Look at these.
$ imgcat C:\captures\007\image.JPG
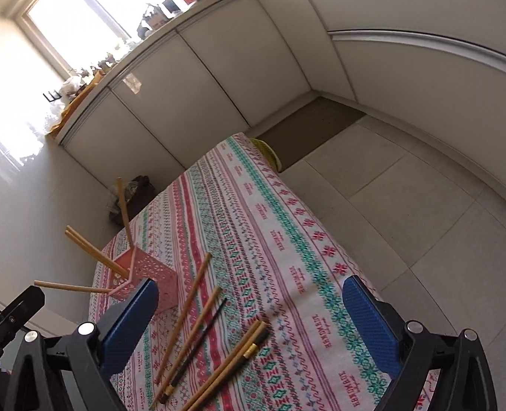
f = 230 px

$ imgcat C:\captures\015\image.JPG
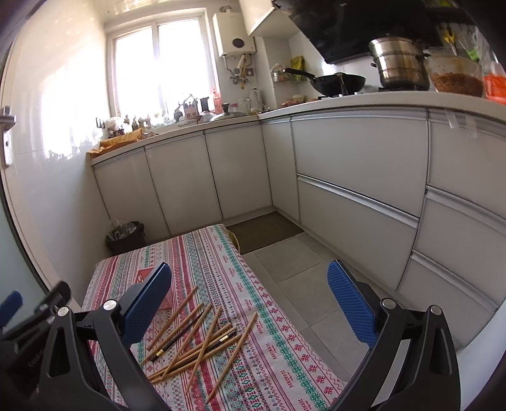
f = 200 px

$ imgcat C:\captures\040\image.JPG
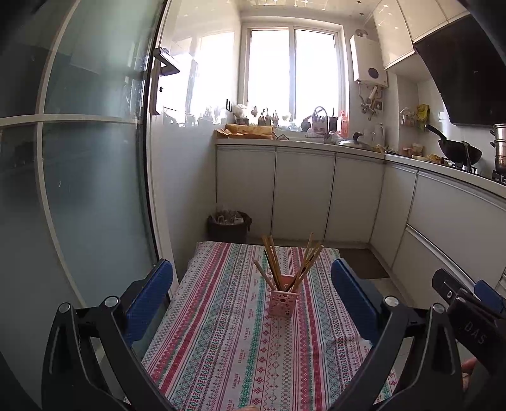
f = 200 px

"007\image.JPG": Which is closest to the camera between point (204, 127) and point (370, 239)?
point (370, 239)
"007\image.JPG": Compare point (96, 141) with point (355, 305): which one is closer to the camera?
point (355, 305)
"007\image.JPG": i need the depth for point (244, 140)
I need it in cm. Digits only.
59.1
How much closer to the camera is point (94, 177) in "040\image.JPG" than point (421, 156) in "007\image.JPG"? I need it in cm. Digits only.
35.3
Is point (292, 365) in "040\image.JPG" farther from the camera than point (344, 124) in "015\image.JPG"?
nope
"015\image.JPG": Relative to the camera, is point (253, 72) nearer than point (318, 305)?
nope
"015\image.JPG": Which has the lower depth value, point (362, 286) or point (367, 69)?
point (362, 286)
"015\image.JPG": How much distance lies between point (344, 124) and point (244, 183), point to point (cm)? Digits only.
87.5
